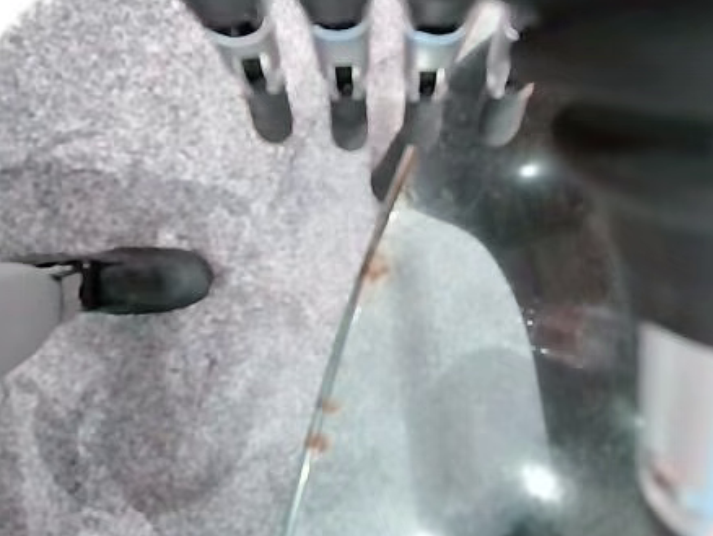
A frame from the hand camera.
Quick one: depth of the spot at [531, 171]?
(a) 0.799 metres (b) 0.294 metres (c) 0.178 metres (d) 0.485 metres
b
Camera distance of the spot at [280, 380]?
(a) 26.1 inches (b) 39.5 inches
a
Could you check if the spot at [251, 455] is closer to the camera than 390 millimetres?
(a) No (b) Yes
a
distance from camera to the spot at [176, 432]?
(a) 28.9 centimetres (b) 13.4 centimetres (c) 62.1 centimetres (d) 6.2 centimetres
c
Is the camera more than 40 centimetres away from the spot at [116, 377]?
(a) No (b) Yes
b
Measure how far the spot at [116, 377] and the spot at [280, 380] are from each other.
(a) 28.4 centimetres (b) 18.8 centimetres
b
